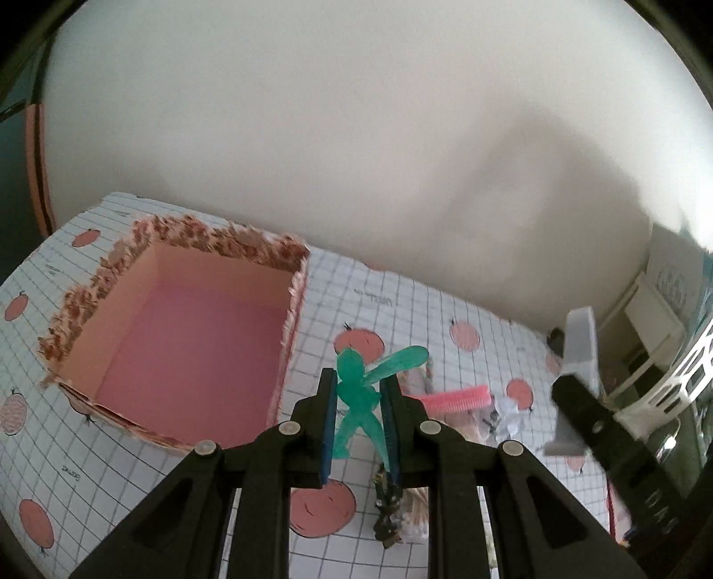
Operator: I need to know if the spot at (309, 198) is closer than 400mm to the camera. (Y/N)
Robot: N
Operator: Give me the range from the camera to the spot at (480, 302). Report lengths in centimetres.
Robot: 58.7cm
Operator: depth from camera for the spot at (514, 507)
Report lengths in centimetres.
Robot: 4.5cm
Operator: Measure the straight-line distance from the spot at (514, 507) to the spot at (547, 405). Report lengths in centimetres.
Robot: 47.9cm
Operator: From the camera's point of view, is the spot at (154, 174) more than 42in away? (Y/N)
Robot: N
